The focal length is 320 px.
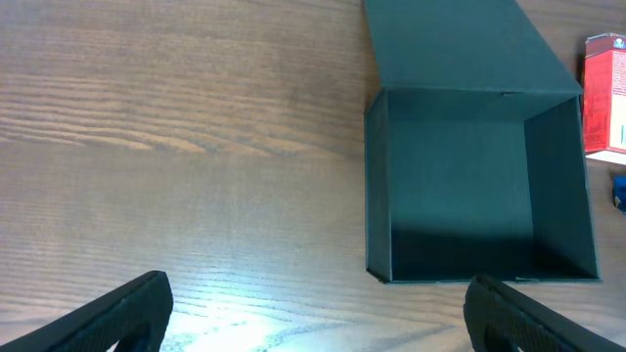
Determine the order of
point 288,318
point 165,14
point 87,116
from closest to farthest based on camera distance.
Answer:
point 288,318 < point 87,116 < point 165,14

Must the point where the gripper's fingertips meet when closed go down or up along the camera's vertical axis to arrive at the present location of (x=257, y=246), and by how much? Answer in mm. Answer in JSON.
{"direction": "down", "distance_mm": 44}

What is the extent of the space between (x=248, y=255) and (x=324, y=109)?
0.621ft

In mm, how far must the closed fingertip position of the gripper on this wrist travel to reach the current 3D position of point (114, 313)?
51

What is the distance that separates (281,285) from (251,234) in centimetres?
6.4

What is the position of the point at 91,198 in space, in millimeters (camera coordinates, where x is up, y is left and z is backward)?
(-25, 250, -351)

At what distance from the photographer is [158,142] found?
1.194ft

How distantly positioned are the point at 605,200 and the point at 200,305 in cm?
48.6

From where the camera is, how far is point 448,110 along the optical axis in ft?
1.15

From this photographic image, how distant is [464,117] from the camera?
1.212 feet

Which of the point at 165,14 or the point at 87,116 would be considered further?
the point at 165,14

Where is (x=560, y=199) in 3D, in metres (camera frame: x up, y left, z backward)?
(-0.024, -0.254, -0.326)

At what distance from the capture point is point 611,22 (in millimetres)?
414

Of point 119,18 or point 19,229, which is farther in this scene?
point 119,18

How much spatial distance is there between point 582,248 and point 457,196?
0.399 ft

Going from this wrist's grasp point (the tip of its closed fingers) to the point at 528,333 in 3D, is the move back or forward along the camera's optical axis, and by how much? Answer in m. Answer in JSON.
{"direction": "back", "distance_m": 0.028}

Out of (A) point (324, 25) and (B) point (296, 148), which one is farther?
(A) point (324, 25)

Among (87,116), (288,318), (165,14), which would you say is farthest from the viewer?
(165,14)

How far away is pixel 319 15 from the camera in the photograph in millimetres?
397

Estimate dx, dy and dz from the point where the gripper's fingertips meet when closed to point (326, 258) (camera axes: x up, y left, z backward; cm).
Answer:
(-5.8, -1.3, -25.7)

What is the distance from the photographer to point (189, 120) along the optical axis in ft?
1.21

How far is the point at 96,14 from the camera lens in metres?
0.38

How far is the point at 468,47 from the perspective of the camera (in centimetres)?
34.1

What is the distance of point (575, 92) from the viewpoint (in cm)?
30.8

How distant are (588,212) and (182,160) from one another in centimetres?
41.5

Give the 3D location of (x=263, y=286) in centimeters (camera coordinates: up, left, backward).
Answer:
(-11.9, 5.7, -34.6)

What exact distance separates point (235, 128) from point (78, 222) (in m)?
0.20
